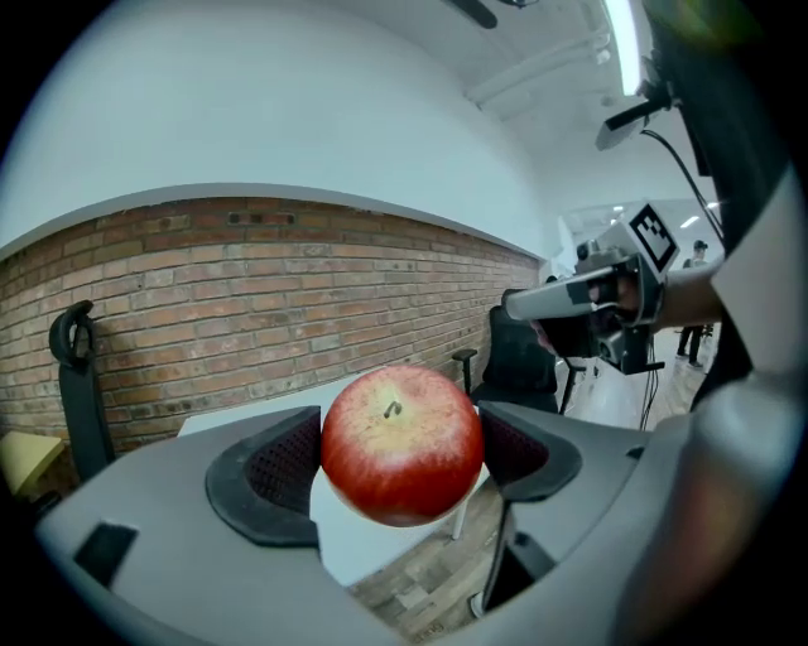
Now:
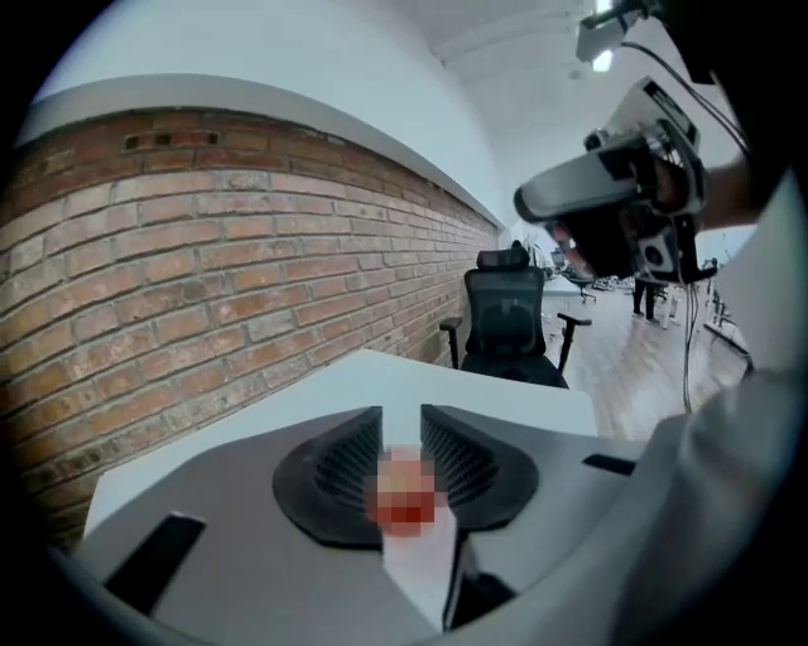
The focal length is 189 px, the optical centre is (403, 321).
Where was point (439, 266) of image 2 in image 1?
[463, 304]
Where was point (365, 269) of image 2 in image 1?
[394, 308]
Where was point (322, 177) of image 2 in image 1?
[366, 243]
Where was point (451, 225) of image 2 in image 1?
[480, 265]
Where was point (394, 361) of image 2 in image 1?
hidden
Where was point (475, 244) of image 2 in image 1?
[507, 279]
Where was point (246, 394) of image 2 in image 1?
[303, 382]
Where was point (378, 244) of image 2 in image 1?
[406, 289]
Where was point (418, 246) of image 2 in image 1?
[442, 288]
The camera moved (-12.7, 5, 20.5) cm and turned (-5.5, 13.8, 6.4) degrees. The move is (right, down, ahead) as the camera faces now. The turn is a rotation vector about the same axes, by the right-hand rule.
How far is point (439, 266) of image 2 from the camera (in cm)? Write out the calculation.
Same point in image 1: (463, 304)
Lens distortion: small
Corrected for the turn = (463, 304) rotated by (5.5, -13.8, -6.4) degrees = (413, 283)
Shift in x = 413 − 439 = -26 px
Pixels from centre = 413 − 403 = 10 px
Depth = (focal length × move right − pixels from centre × move ahead) ÷ shift = (189 × (-12.7) − 10 × 20.5) ÷ (-26) = (-2400.3 − 205) ÷ (-26) = -2605.3 ÷ (-26) = 100.2 cm
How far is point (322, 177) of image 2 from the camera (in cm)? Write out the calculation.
Same point in image 1: (366, 243)
Lens distortion: too large to triangulate
Estimated depth ≈ 43.9 cm
